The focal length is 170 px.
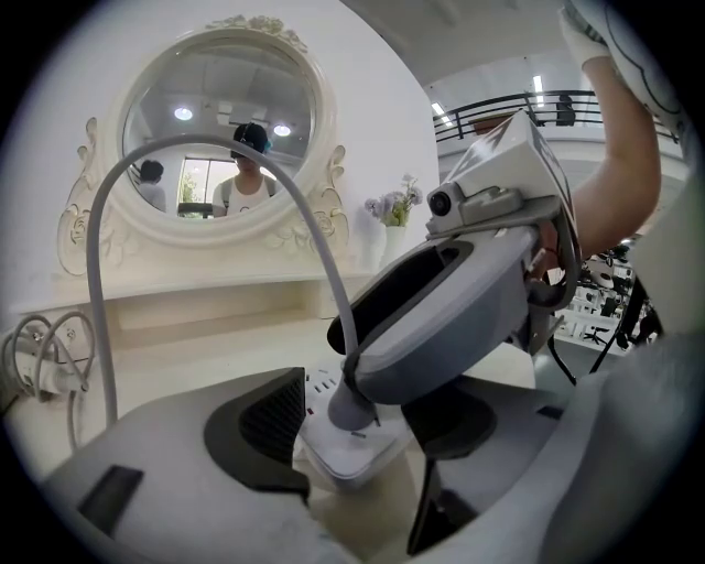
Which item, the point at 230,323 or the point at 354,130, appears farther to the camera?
the point at 354,130

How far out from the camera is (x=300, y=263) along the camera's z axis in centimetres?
37.9

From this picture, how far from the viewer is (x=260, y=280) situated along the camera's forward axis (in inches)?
8.62

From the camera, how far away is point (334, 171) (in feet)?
1.285

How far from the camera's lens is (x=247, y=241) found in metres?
0.296

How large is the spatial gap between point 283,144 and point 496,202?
458 mm

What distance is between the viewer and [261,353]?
0.619 ft

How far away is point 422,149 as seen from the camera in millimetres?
697

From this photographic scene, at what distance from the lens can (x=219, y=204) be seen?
263mm

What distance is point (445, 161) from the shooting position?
255.8cm

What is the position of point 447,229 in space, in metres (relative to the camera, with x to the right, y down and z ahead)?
(0.075, -0.041, 0.120)

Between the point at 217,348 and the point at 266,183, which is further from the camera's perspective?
the point at 266,183

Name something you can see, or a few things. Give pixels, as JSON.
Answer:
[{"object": "white power strip", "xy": [350, 449]}, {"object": "oval mirror", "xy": [219, 120]}]

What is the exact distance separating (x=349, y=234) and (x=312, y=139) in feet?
0.915

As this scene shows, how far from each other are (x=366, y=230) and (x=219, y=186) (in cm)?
40.8

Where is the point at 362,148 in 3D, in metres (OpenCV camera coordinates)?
(0.028, -0.431, 0.452)

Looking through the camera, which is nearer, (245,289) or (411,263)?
(411,263)

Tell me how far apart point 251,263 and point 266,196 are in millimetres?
150
